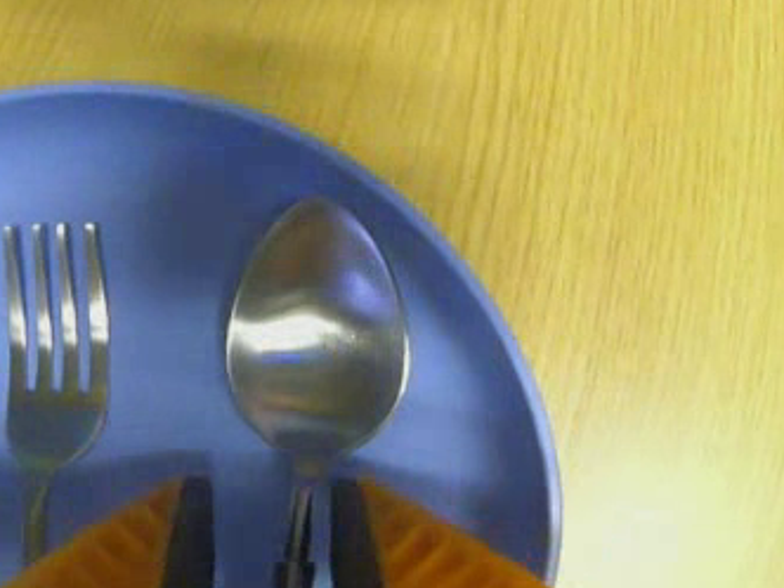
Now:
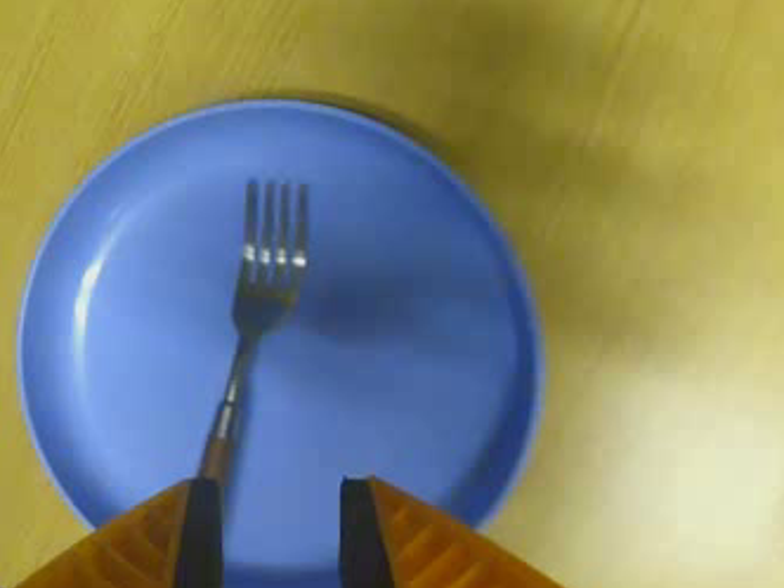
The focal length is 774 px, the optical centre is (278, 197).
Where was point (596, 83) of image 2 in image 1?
[487, 36]
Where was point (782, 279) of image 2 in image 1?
out of view
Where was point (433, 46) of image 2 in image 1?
[256, 8]
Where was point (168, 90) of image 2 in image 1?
out of view
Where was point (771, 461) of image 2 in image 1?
out of view
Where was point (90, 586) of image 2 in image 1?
on the gripper
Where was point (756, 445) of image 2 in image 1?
out of view
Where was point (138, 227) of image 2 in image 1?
out of view
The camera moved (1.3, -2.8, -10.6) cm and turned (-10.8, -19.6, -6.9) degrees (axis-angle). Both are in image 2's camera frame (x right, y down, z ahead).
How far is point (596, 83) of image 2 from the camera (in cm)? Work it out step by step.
Match in image 1: (487, 36)
Lens distortion: too large to triangulate
Depth by eye ≈ 26.8 cm
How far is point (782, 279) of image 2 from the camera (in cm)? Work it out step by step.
Match in image 1: out of view, so can't triangulate
Depth by eye ≈ 23.0 cm
